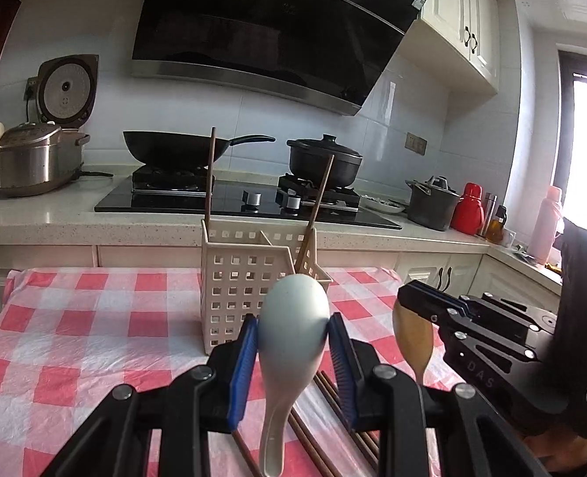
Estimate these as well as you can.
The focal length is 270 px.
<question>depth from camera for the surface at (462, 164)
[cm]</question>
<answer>Roughly 130.7 centimetres</answer>
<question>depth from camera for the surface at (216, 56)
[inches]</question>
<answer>Roughly 28.5 inches</answer>
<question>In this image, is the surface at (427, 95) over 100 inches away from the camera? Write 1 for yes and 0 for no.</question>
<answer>0</answer>
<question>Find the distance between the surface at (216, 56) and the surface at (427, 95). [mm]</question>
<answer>Roughly 1185 millimetres</answer>
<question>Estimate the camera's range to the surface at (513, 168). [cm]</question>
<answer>Roughly 101.6 centimetres</answer>
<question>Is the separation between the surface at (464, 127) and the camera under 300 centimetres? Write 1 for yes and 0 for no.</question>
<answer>1</answer>
